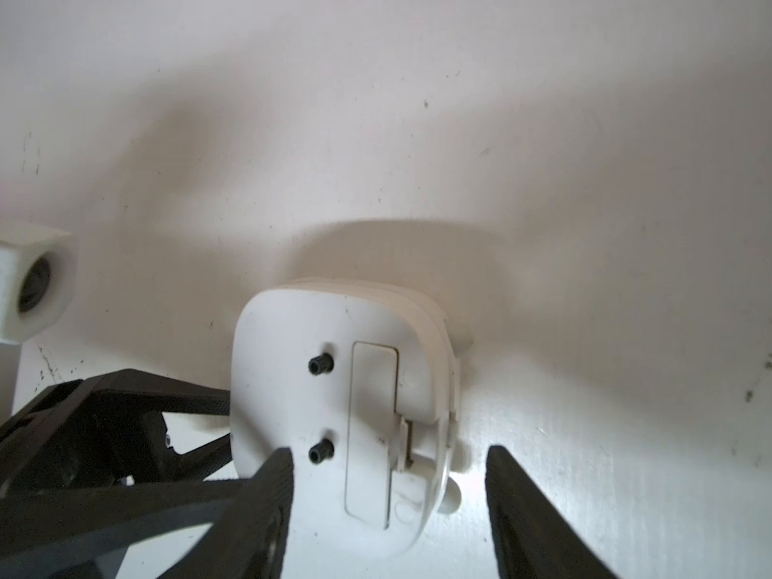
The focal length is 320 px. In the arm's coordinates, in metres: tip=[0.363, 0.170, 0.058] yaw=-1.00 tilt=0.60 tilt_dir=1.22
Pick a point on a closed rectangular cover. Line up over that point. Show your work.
Closed rectangular cover: pixel (370, 426)
Going straight down, the gripper lands at: (393, 459)
Gap right in the image ≈ -0.008 m
Gap up in the image ≈ 0.008 m
Image right, in the arm's axes = (cos(yaw), sin(yaw)) = (cos(-1.00), sin(-1.00)) = (0.540, -0.841)
Image up, in the arm's axes = (-sin(yaw), cos(yaw)) = (0.841, 0.540)
Move = gap right · image right + gap up · image up = -0.008 · (0.540, -0.841) + 0.008 · (0.841, 0.540) = (0.002, 0.011) m
Goal = tip + move = (0.363, 0.170) + (0.002, 0.011) = (0.365, 0.181) m
Length of the move = √(0.002² + 0.011²) = 0.011 m
Lined up before moving (within 0.02 m)? 0.011 < 0.02, so yes
